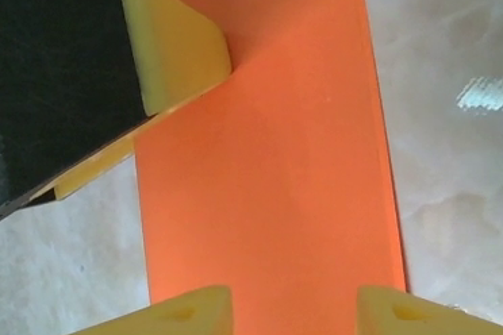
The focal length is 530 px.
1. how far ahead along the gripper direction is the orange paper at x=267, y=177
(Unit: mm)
73
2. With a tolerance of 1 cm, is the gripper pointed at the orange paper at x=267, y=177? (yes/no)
No
